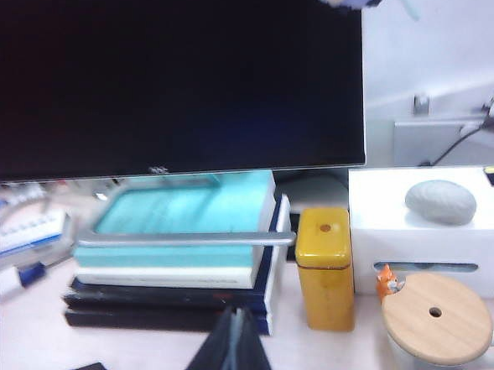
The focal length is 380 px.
<question>Would a 100 mm advance of the TCP along its approach vector fall short of the wooden lid at <437, 319>?</question>
<answer>yes</answer>
<question>What's the left-right and up-down distance between where the gripper is pointing and the wooden lid at <437, 319>? Report lengths in mm.</question>
<answer>right by 171 mm / down by 249 mm</answer>
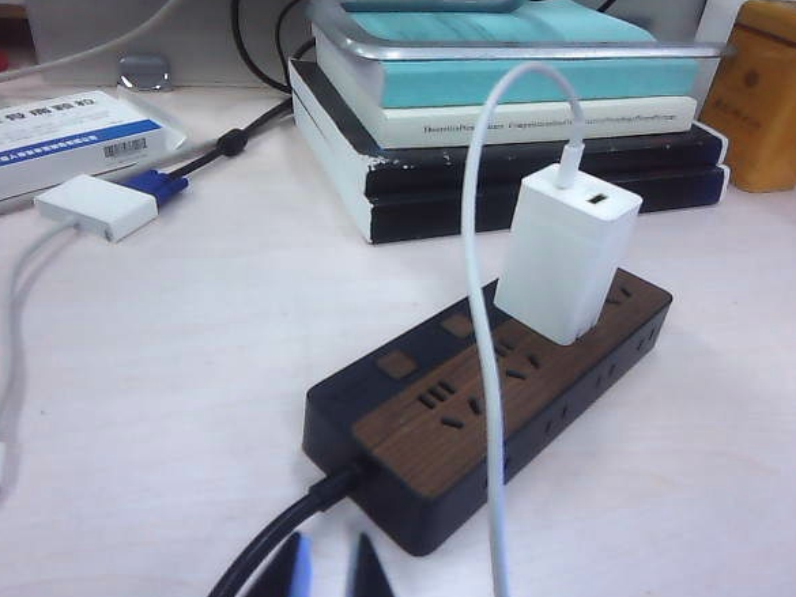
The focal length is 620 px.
<question>Would a 90 mm advance of the TCP along its approach vector fall short of the charger at <573, 230>?</question>
<answer>yes</answer>
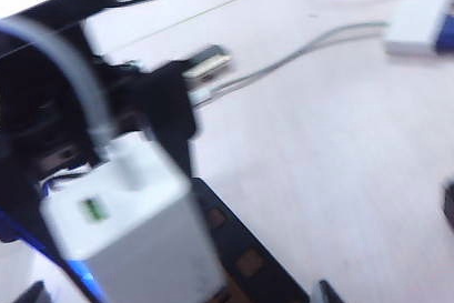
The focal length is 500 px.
<question>Would a 80 mm advance of the TCP along its approach vector fall short of the white charger at <128, 220>?</question>
<answer>no</answer>
